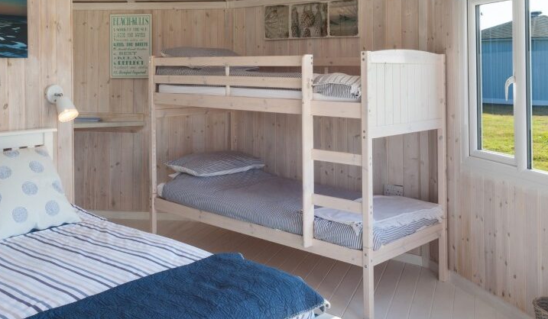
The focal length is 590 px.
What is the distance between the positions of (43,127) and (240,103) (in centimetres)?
128

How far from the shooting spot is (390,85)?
350cm

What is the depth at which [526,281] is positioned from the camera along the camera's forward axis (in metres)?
3.45

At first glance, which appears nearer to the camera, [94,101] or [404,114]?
[404,114]

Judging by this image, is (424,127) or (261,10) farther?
(261,10)

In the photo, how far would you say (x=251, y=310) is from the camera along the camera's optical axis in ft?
6.65

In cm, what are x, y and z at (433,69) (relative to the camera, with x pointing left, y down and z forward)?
(-101, -59, 388)

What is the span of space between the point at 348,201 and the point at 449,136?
89 cm

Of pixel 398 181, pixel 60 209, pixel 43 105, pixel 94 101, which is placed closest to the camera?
pixel 60 209

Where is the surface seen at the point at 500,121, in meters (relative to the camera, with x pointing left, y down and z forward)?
(-1.34, -0.23, 3.69)

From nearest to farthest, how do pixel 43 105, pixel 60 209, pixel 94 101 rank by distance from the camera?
1. pixel 60 209
2. pixel 43 105
3. pixel 94 101

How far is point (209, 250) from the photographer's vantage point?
465 cm

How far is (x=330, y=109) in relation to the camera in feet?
11.6

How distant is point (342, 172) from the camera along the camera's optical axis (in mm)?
4724

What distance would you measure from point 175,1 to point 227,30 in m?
0.54

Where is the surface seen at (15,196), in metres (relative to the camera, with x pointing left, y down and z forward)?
(1.29, 0.19, 2.85)

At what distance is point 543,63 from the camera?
3.37 metres

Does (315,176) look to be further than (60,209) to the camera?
Yes

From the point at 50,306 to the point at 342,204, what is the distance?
202cm

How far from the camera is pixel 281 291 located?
7.23 ft

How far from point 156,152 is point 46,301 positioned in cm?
298

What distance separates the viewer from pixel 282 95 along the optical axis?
3.77m

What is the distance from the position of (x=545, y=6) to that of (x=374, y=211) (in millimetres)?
1483
